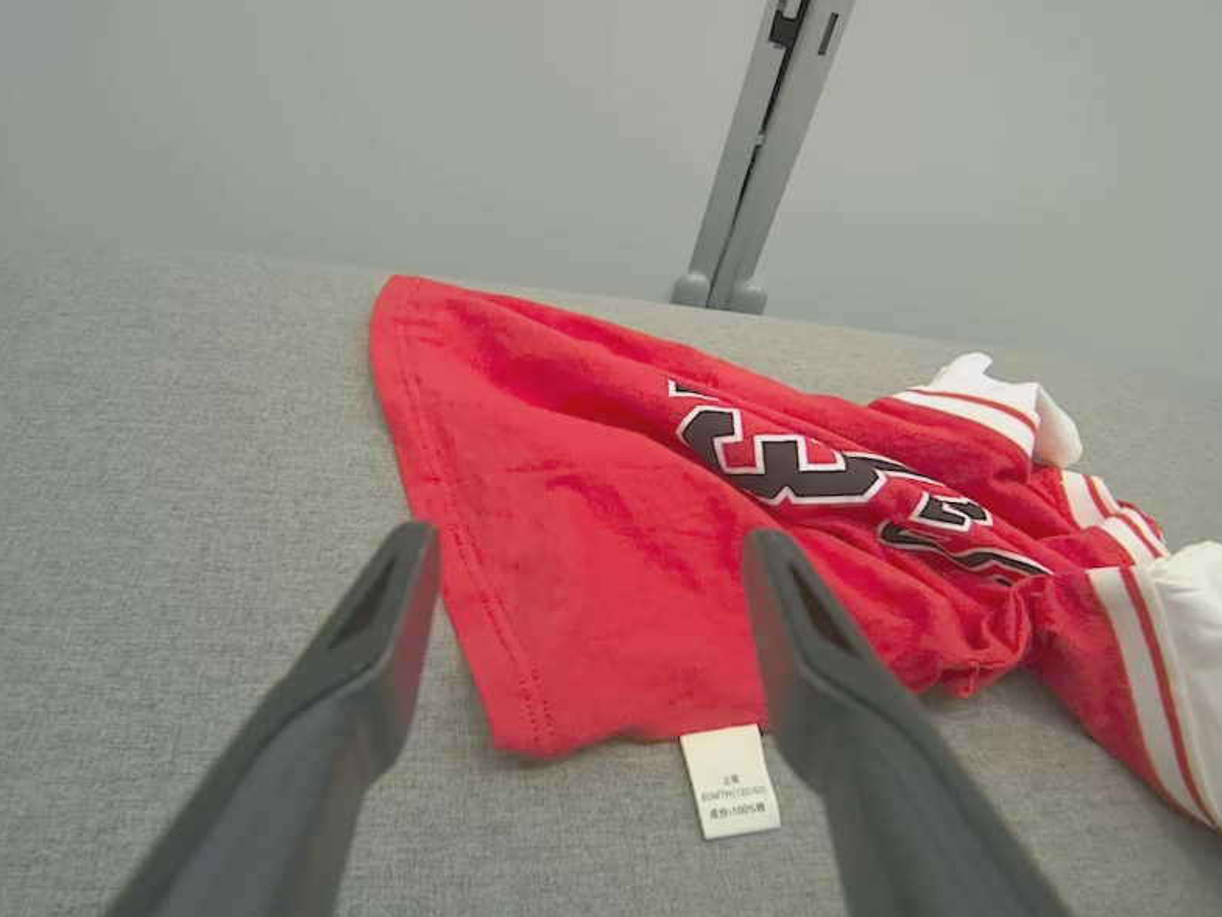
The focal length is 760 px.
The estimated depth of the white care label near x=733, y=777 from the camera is 23 cm.
